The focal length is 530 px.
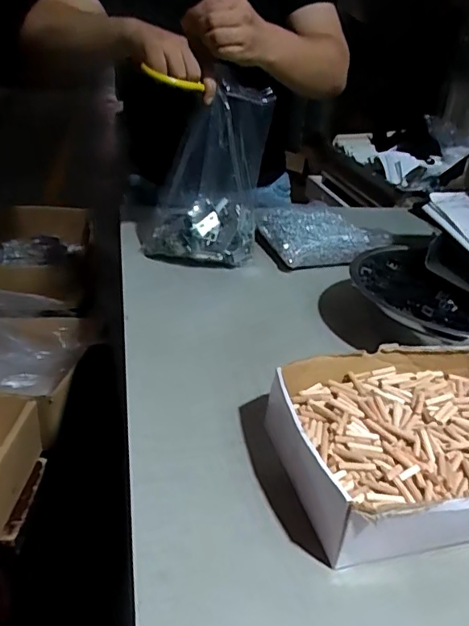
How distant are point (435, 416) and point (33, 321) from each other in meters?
0.80

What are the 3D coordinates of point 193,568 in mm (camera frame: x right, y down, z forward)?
(-29, 182, 378)

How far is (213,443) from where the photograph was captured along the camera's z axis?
48.6cm

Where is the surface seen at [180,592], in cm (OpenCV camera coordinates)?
(-3.6, 18.8, 35.8)

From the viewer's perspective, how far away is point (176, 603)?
0.35m

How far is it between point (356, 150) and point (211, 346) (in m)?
1.14

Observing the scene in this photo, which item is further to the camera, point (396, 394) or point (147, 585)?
point (396, 394)

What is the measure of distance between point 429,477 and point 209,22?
1.839ft

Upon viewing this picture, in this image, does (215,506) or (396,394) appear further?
(396,394)

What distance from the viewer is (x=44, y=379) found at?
909 millimetres

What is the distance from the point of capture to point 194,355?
591mm

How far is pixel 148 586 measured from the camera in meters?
0.36

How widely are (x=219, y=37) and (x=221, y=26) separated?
0.02 m

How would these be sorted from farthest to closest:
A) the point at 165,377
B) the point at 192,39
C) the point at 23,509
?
the point at 23,509, the point at 192,39, the point at 165,377

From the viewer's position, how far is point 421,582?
373 millimetres

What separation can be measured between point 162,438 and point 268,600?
181 millimetres

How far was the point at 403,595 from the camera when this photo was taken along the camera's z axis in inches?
14.35

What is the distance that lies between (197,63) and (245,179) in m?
0.20

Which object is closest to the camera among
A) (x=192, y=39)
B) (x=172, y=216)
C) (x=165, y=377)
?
(x=165, y=377)

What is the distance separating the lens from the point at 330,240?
2.640 feet

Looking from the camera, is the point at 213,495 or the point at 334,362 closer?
the point at 213,495

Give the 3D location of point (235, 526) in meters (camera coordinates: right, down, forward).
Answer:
(0.001, 0.166, 0.414)

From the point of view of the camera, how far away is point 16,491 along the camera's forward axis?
2.298 ft
